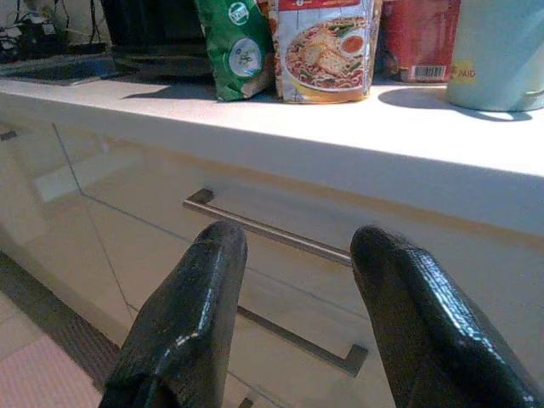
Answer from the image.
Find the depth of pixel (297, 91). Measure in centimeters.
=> 33 centimeters.
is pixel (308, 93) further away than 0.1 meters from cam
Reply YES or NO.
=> YES.
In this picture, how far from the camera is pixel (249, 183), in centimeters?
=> 31 centimeters.
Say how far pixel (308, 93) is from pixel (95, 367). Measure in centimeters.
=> 94 centimeters.
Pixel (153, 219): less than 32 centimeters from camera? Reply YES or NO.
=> NO.
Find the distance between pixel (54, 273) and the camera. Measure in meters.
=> 0.93 meters.
